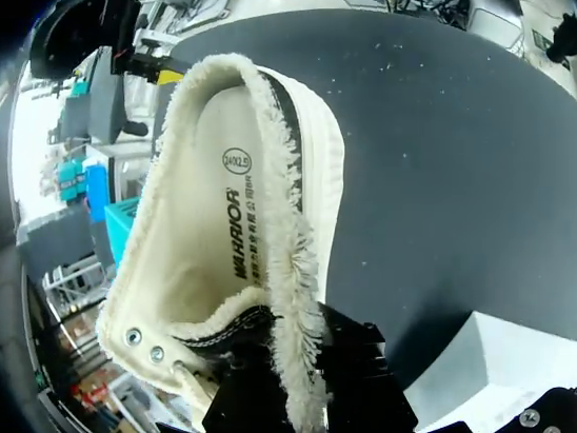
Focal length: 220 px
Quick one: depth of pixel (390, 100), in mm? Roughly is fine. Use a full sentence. The z-distance from the camera to pixel (390, 100) is 228 millimeters.
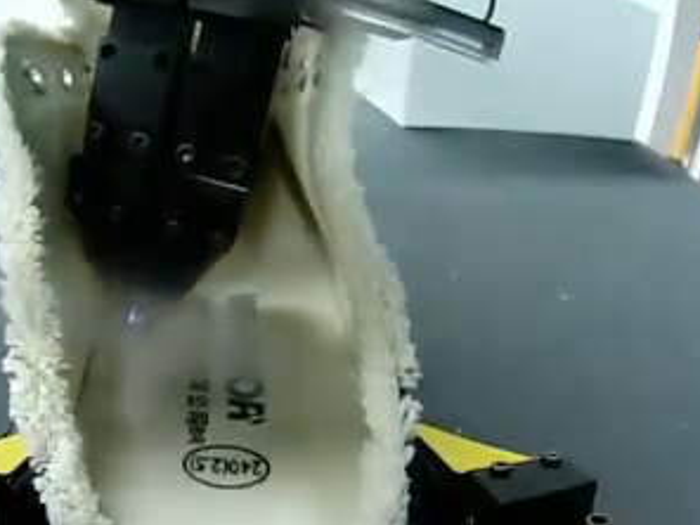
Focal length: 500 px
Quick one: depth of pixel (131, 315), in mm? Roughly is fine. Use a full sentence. The z-distance from the camera to pixel (131, 315) is 116 millimeters.
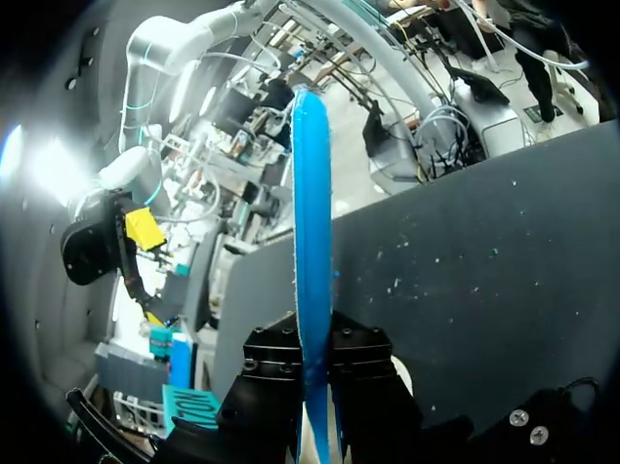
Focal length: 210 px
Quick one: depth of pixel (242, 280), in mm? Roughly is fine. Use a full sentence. The z-distance from the camera to pixel (242, 280) is 495 millimeters.
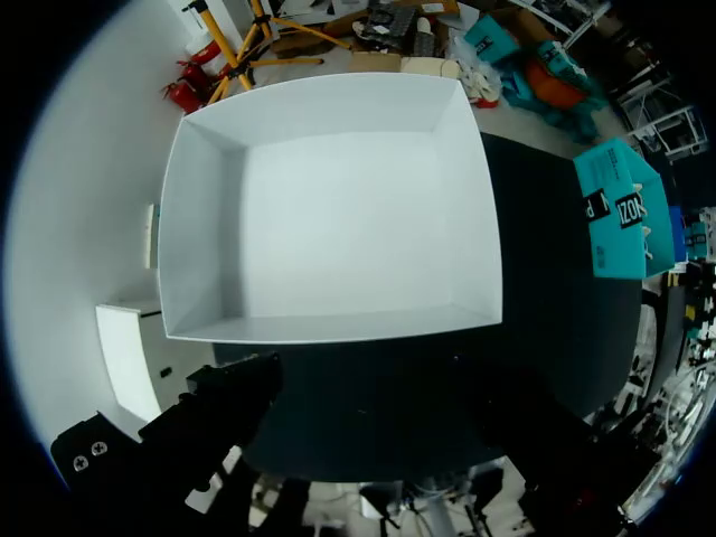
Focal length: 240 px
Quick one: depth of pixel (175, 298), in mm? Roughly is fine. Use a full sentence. The z-distance from the camera to pixel (175, 298) is 229 millimeters.
